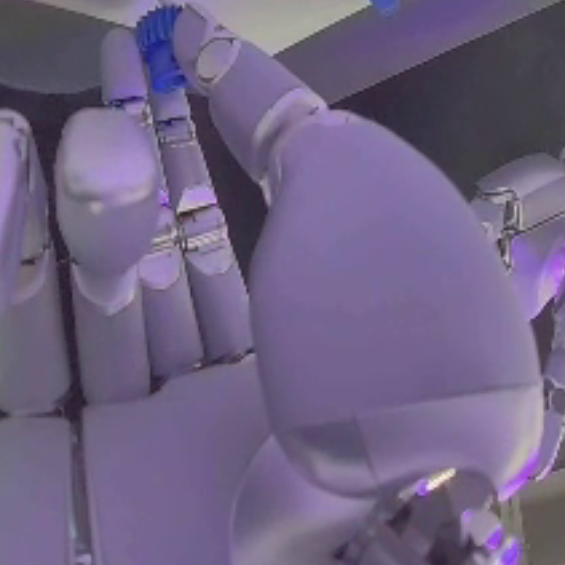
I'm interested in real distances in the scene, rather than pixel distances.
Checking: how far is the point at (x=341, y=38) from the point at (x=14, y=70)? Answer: 25.8cm
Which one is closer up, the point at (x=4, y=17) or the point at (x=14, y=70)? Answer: the point at (x=4, y=17)
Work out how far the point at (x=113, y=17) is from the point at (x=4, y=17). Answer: 4.9cm
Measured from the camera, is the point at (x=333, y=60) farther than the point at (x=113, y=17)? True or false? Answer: true
